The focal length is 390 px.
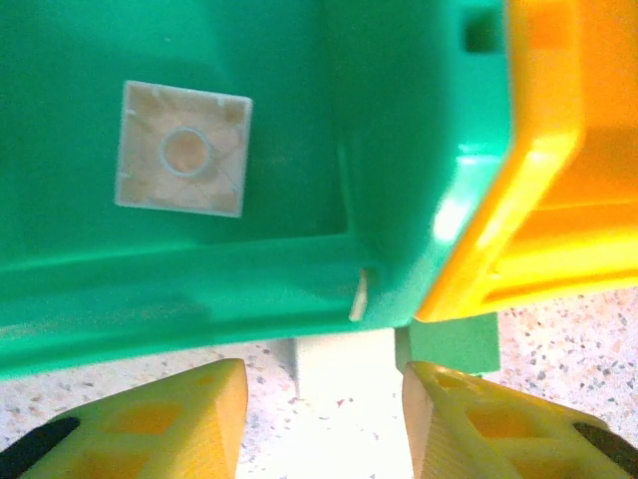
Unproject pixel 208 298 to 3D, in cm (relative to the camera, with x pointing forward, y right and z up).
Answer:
(8.6, -2.5, -1.3)

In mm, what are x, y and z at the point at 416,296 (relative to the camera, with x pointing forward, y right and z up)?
(91, 23, -14)

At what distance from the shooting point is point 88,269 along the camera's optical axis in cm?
8.8

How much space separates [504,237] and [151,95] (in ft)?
0.296

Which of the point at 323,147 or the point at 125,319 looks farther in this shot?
the point at 323,147

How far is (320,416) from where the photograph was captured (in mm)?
136

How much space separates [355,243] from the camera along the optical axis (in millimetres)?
92

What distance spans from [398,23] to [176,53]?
0.263ft

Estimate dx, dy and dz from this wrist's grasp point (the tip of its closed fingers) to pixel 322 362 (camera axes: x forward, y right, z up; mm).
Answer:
(42, 0, -9)

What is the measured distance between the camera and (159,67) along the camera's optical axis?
0.388ft

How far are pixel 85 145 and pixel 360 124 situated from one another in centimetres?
8.3

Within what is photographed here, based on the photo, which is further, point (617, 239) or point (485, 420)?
point (617, 239)

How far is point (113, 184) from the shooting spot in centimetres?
11.8

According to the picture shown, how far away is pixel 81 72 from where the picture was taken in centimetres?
11.5

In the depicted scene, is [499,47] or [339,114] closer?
[499,47]

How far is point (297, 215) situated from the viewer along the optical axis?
12.5 cm

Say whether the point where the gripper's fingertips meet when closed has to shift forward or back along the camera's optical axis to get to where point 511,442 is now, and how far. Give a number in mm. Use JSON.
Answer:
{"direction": "back", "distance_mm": 36}

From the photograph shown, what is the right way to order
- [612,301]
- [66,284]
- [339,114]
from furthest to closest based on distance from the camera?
[612,301], [339,114], [66,284]

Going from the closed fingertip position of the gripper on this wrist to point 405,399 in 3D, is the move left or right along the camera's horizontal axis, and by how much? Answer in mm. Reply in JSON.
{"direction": "right", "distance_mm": 19}

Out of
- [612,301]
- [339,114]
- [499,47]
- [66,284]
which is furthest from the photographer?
[612,301]

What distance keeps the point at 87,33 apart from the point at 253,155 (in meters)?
0.060

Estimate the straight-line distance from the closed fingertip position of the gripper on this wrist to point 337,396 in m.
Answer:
0.049

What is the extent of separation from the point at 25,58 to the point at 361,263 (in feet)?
0.374

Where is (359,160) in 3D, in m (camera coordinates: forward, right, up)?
(0.103, 0.011, 0.021)

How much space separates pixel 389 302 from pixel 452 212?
33 mm

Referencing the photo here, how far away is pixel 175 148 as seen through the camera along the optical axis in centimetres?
10.0

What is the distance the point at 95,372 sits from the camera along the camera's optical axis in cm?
12.3
